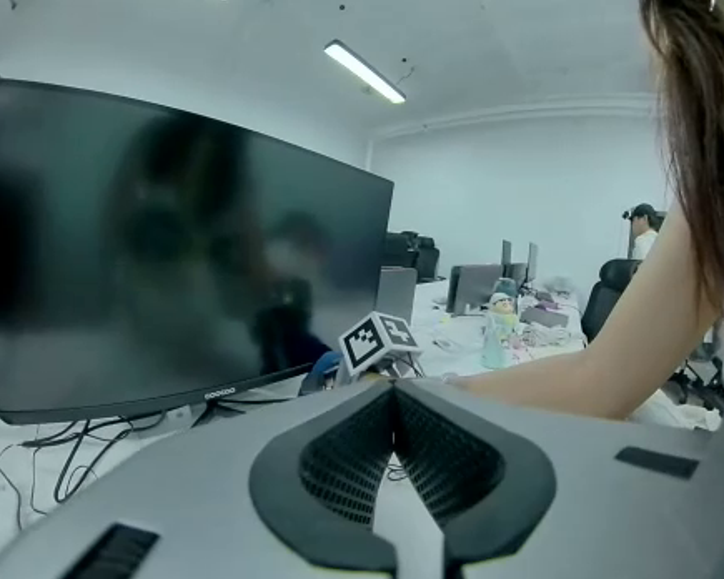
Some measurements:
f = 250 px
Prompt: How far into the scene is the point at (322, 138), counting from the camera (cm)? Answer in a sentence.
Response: The point at (322, 138) has a depth from the camera of 331.6 centimeters.

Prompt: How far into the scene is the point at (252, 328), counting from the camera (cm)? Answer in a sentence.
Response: The point at (252, 328) has a depth from the camera of 34.3 centimeters.

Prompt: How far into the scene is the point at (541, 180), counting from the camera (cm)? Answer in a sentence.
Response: The point at (541, 180) has a depth from the camera of 233.6 centimeters.

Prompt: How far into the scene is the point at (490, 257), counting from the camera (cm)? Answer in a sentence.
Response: The point at (490, 257) has a depth from the camera of 289.8 centimeters.

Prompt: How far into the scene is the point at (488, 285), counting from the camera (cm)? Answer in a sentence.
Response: The point at (488, 285) has a depth from the camera of 137.6 centimeters.

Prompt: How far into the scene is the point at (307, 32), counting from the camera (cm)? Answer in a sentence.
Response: The point at (307, 32) has a depth from the camera of 193.2 centimeters.

